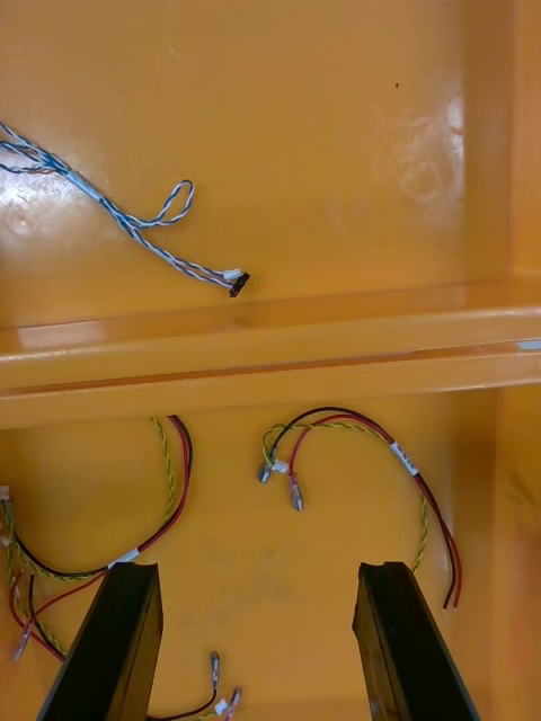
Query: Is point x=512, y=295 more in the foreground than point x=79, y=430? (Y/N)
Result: Y
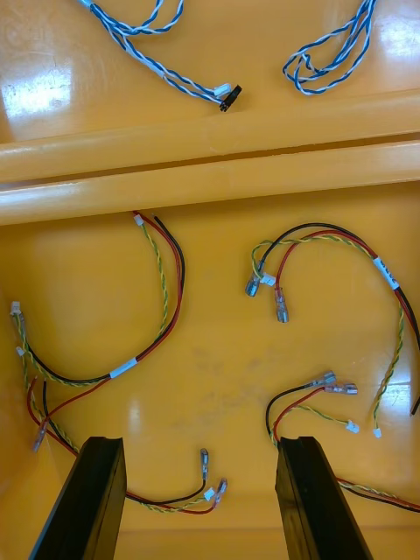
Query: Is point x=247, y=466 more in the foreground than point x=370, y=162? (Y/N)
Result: N
